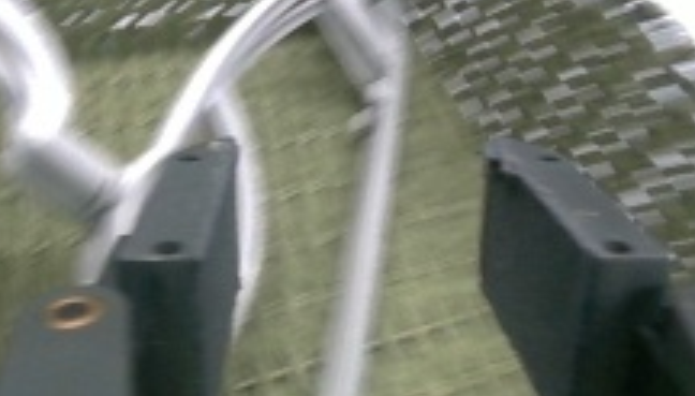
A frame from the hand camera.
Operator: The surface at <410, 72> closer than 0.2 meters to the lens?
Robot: no
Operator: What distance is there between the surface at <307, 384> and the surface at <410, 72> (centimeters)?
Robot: 16.8 centimeters
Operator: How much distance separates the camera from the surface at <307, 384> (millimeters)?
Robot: 246 millimeters
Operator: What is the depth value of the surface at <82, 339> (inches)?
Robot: 2.5 inches
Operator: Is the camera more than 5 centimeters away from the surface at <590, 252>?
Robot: yes
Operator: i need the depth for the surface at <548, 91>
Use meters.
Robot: 0.284 meters
